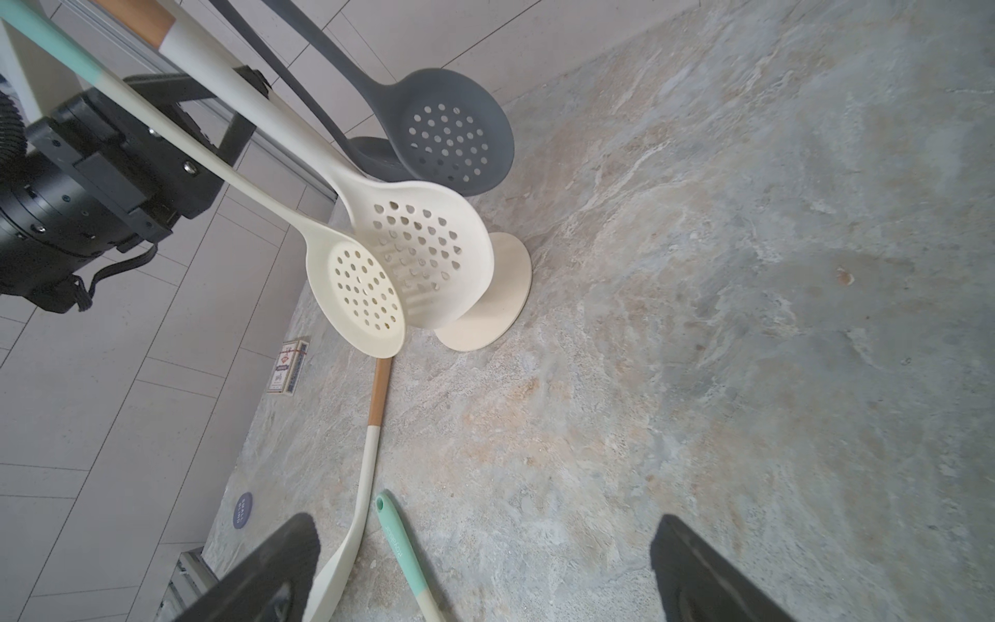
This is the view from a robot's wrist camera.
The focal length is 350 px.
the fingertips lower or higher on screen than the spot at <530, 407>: lower
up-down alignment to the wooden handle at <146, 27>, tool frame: up 13.2cm
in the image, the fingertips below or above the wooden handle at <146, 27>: below
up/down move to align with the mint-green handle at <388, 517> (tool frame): down 23.4cm
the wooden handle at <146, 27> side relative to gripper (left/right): left
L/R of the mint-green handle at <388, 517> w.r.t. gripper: left
